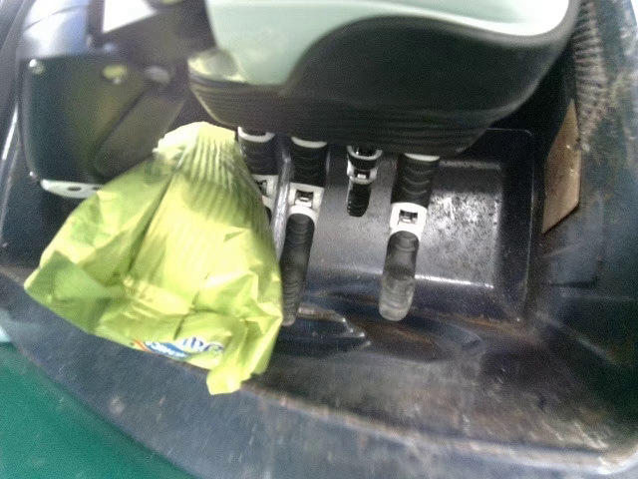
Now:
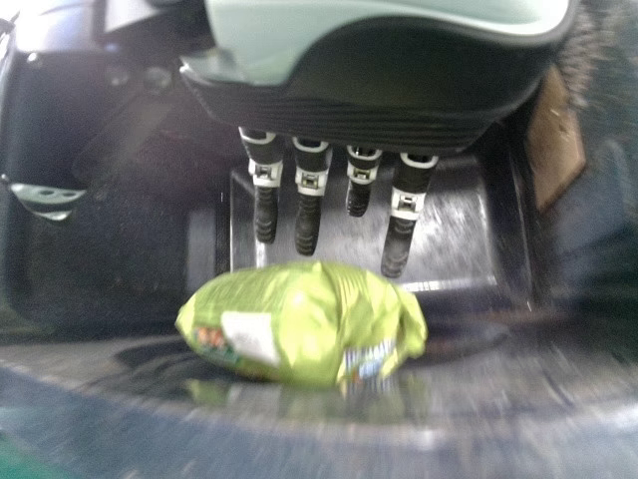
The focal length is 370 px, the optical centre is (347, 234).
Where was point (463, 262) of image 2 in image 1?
[466, 264]
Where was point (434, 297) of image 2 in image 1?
[431, 292]
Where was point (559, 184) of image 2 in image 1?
[559, 214]
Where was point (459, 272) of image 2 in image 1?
[461, 273]
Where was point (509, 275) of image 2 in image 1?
[507, 287]
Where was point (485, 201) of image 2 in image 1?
[501, 209]
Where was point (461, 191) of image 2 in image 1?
[479, 194]
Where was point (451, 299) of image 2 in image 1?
[447, 297]
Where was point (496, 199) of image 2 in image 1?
[511, 210]
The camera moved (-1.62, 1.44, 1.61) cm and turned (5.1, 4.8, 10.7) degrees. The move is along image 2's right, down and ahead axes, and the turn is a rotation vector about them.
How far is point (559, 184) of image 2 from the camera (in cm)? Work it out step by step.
Match in image 1: (559, 214)
Lens distortion: too large to triangulate
Estimated depth ≈ 19.2 cm
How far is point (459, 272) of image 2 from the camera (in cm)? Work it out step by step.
Match in image 1: (461, 273)
Lens distortion: small
With the camera's turn undone = (461, 273) rotated by (-5.1, -4.8, -10.7) degrees = (437, 286)
Disparity in x = 437 - 459 = -22 px
Pixels from centre = 437 - 347 = 90 px
Depth = (focal length × move right - pixels from centre × move ahead) / disparity = (370 × (-1.62) - 90 × 1.61) / (-22) = (-599.4 - 144.9) / (-22) = -744.3 / (-22) = 33.8 cm
